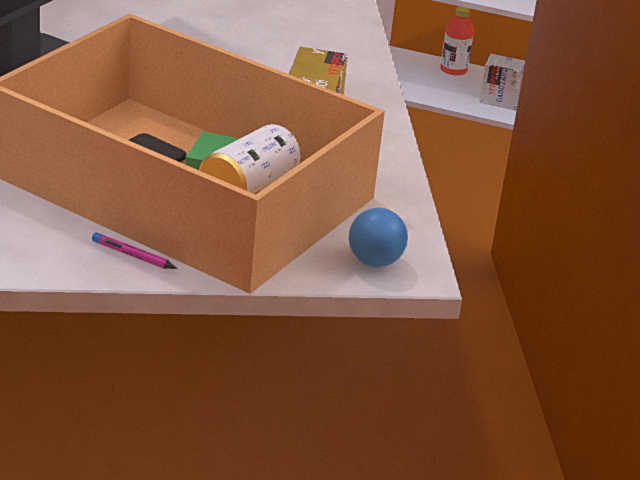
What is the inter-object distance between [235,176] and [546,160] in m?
0.978

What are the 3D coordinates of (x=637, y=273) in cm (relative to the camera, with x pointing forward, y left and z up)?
(208.7, -43.6, -4.6)

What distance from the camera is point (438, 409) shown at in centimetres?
252.6

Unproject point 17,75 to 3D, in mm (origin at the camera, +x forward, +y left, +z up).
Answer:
(1772, 352, 192)

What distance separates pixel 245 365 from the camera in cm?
257.9

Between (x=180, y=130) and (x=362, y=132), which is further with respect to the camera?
(x=180, y=130)

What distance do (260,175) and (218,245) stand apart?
4.79 inches

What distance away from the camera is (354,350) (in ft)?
8.663

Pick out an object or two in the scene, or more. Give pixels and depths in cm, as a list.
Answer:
- marker (132, 251): 168.2 cm

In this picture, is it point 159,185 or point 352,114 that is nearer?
point 159,185

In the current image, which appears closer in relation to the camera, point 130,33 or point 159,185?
point 159,185

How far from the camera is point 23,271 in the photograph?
5.404 ft

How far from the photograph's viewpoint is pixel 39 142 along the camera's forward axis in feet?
5.686

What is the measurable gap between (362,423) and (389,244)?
2.810 ft

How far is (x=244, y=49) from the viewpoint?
2142 millimetres

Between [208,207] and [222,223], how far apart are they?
0.023 meters

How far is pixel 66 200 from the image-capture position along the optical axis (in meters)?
1.750

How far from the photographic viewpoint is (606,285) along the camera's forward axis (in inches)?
87.42
